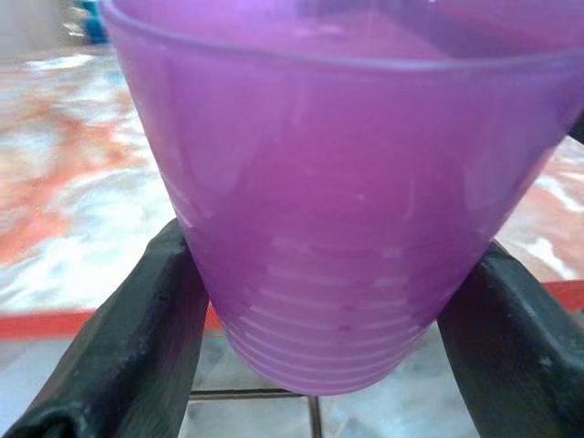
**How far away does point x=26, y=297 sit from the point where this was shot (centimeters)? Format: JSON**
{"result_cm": 20}

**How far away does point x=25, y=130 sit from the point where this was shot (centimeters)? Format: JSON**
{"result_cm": 43}

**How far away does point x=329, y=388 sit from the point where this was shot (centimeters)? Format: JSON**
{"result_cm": 9}

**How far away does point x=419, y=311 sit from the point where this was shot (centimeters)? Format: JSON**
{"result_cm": 7}

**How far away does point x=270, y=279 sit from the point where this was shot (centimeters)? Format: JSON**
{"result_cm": 6}

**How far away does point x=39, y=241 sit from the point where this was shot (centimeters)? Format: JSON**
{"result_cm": 24}

